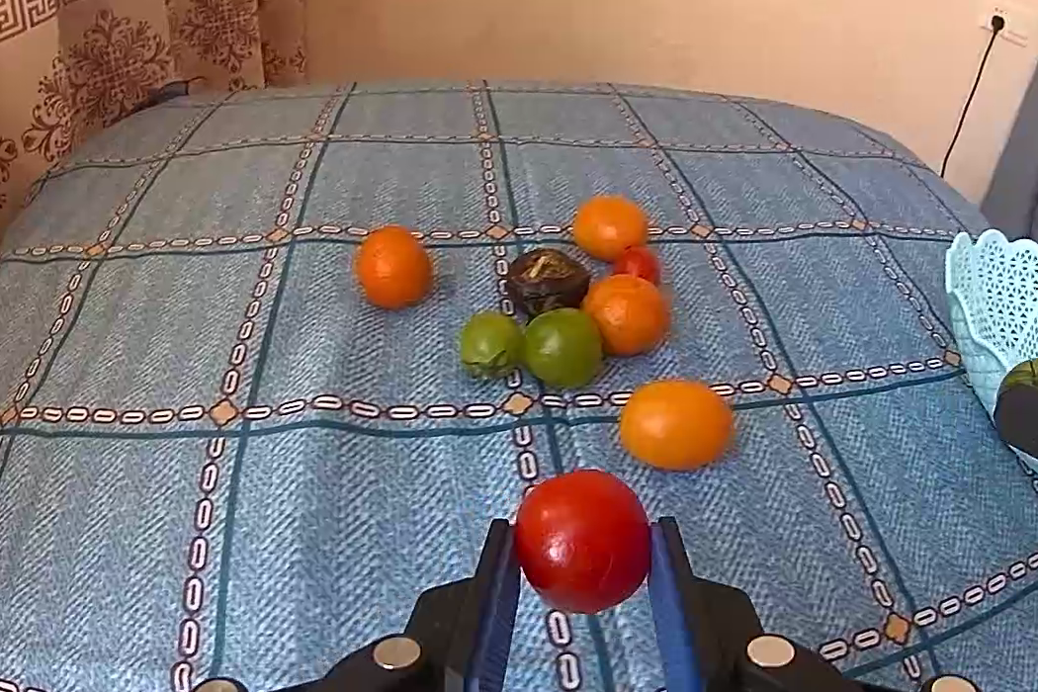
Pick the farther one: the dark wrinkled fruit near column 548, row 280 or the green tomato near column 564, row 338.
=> dark wrinkled fruit
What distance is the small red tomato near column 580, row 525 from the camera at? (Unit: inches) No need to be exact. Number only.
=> 4
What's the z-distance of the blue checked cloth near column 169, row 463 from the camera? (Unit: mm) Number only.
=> 202
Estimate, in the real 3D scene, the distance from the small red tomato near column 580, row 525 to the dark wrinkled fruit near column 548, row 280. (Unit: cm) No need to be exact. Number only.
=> 19
